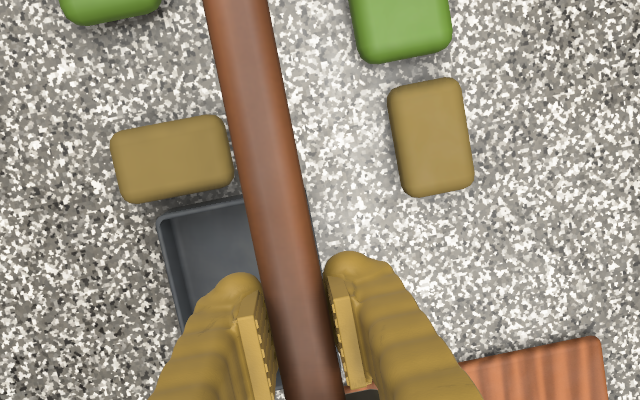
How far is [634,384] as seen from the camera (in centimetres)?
67.5

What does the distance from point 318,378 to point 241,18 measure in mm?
127

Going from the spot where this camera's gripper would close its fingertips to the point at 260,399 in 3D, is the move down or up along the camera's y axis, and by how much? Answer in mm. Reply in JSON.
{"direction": "down", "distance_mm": 21}

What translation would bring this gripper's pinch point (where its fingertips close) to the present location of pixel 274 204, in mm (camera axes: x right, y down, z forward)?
(-8, -44, -25)

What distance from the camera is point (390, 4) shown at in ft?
1.841

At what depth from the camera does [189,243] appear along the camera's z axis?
2.053ft

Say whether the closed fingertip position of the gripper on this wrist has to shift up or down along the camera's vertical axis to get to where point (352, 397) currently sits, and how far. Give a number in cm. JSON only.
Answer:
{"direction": "down", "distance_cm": 3.0}

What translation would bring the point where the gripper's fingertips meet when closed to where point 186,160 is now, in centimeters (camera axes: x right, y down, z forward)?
(-12.2, -8.4, 34.9)

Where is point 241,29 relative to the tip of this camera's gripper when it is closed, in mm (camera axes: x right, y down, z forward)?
(-19, -102, -31)

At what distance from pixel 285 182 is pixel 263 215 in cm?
1.4

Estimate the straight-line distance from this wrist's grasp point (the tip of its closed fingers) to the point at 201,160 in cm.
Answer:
37.6

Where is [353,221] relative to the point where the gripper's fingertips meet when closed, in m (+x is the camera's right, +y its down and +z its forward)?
(0.043, -0.022, 0.406)

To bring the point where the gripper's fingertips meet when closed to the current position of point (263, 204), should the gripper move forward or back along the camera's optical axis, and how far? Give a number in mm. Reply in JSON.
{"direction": "back", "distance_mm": 25}

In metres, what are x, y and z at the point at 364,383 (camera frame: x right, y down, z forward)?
(0.015, 0.061, 0.197)

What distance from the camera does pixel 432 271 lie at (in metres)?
0.647

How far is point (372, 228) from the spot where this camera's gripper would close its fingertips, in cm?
41.3

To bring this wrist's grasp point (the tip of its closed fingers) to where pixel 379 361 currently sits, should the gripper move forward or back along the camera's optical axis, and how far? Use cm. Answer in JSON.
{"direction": "back", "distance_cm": 7.0}

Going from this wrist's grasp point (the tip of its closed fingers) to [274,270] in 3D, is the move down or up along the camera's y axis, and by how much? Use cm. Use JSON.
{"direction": "up", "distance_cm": 2.1}

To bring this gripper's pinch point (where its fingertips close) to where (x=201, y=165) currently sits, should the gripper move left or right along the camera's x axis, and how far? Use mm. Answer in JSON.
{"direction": "left", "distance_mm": 108}
